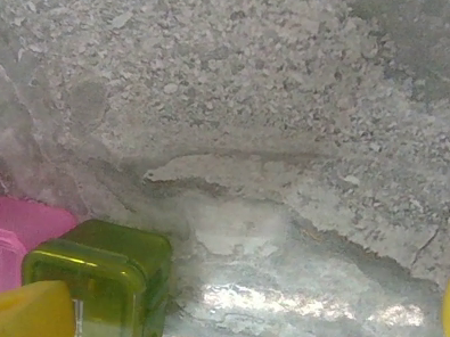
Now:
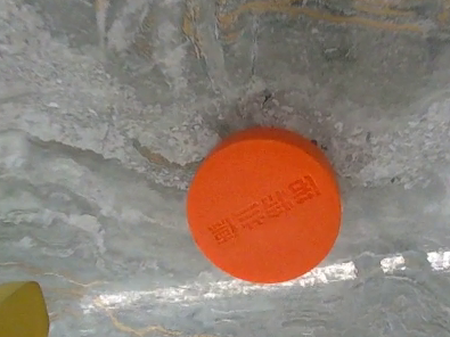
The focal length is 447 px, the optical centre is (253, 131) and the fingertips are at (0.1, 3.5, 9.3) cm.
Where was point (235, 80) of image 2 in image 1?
out of view
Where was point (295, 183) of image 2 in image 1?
out of view
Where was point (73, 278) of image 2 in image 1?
out of view
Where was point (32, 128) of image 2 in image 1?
[305, 206]
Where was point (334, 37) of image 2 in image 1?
out of view
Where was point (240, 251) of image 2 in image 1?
out of view
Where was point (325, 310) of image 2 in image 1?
out of view
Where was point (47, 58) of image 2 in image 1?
[365, 108]
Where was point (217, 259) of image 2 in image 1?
out of view
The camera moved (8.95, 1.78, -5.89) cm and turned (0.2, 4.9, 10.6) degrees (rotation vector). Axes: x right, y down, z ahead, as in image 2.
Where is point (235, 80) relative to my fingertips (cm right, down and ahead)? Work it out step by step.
Match in image 1: out of view, so can't triangulate
Depth by eye ≈ 15.4 cm
Right of the camera = (x − centre x) × depth ÷ focal length = (235 − 253) × 15.4 ÷ 447 = -0.6 cm
Down from the camera = (y − centre y) × depth ÷ focal length = (80 − 131) × 15.4 ÷ 447 = -1.8 cm
From the fingertips = (right, down, depth) − fingertips = (-0.6, -1.8, 15.4) − (0.1, 3.5, 9.3) = (-0.7, -5.3, 6.1) cm
If I closed now, would that point be between the fingertips? no
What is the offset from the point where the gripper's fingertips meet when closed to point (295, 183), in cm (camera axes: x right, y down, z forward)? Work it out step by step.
Match in image 1: out of view, so can't triangulate
Depth by eye ≈ 14.0 cm
Right of the camera = (x − centre x) × depth ÷ focal length = (295 − 253) × 14.0 ÷ 447 = 1.3 cm
Down from the camera = (y − centre y) × depth ÷ focal length = (183 − 131) × 14.0 ÷ 447 = 1.6 cm
From the fingertips = (right, down, depth) − fingertips = (1.3, 1.6, 14.0) − (0.1, 3.5, 9.3) = (1.2, -1.9, 4.7) cm
If I closed now, would that point be between the fingertips? no
